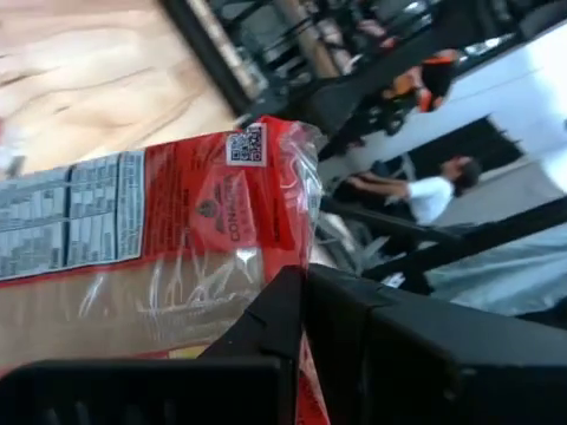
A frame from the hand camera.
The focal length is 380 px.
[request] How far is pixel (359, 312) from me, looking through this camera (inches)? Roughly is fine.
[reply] Around 3 in.
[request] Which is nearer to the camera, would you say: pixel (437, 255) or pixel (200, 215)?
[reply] Pixel (200, 215).
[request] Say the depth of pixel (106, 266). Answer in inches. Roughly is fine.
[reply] Around 6 in.
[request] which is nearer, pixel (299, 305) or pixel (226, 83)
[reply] Pixel (299, 305).
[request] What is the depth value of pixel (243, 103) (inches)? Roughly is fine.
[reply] Around 27 in.
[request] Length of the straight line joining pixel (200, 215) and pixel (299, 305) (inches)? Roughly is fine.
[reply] Around 3 in.
